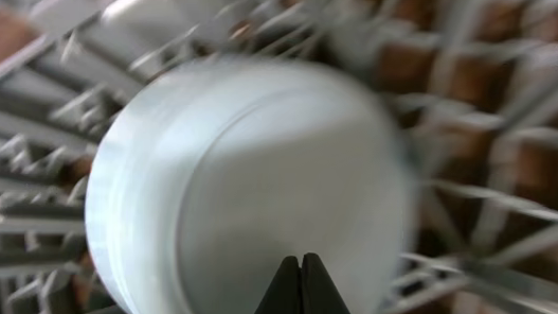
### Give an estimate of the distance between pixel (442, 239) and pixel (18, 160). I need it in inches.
Close to 10.9 in.

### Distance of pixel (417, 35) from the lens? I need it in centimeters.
18.7 cm or so.

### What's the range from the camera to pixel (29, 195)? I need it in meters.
Maybe 0.235 m.

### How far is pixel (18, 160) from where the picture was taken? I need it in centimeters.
Its depth is about 24.7 cm.

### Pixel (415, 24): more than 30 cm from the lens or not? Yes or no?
no

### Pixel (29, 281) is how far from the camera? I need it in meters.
0.222 m, roughly.

